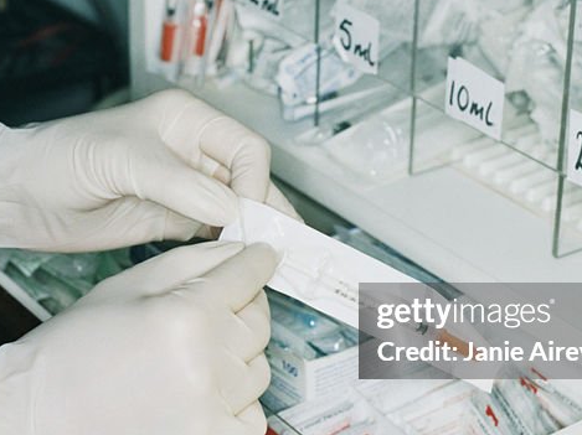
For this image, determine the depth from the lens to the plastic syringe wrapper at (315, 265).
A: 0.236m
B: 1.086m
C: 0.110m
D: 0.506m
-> B: 1.086m
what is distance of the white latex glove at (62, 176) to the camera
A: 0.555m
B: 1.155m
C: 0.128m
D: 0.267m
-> B: 1.155m
